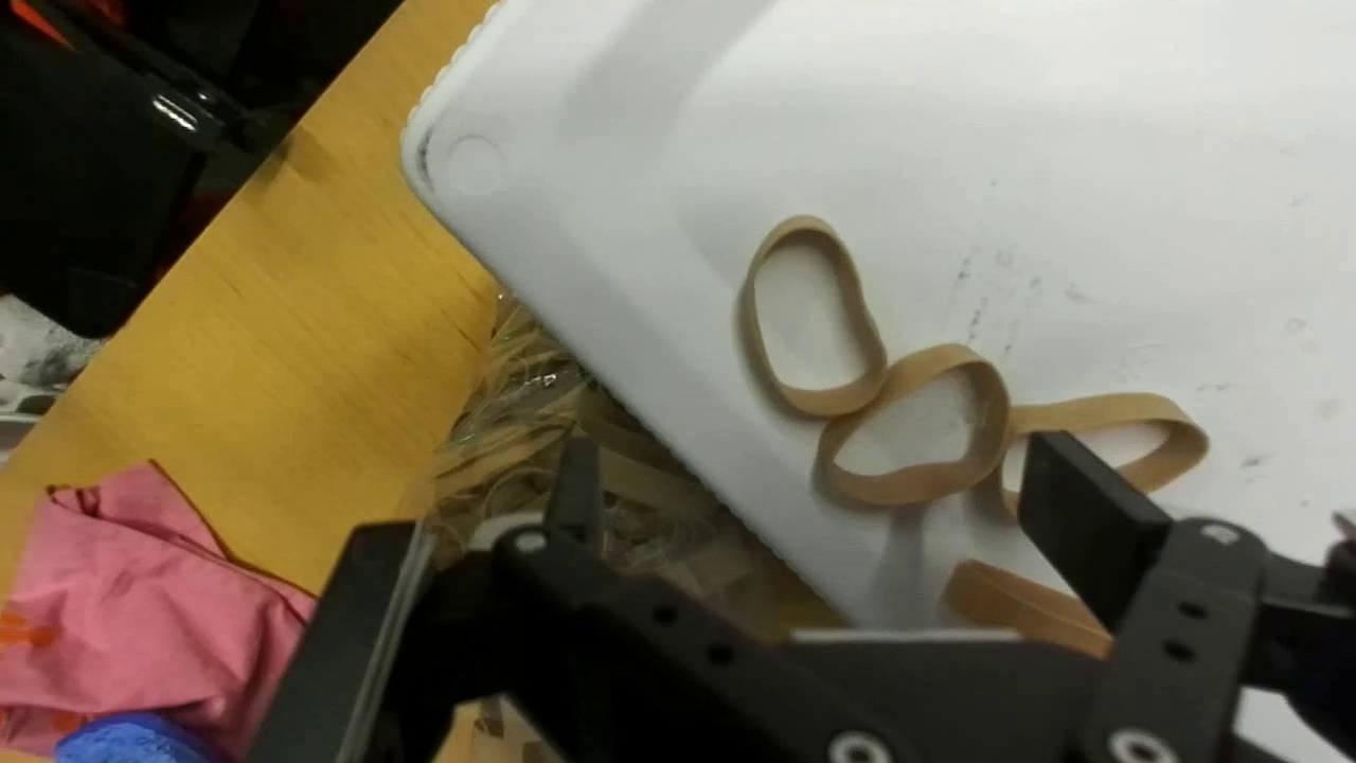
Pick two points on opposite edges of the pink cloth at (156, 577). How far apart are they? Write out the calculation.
Actual size: about 12.7 cm
Opposite edges: (155, 710), (158, 470)
Size in the image = sqrt((158 - 155)^2 + (710 - 470)^2) = 240 px
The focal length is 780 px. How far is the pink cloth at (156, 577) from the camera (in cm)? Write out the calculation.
Distance from the camera = focal length * actual size / size in the image = 780 * 12.7 / 240 = 41.3 cm
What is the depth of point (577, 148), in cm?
18.2
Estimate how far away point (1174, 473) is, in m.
0.199
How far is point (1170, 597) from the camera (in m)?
0.091
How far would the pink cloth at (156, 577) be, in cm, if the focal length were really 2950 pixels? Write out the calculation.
Distance from the camera = focal length * actual size / size in the image = 2950 * 12.7 / 240 = 156.1 cm
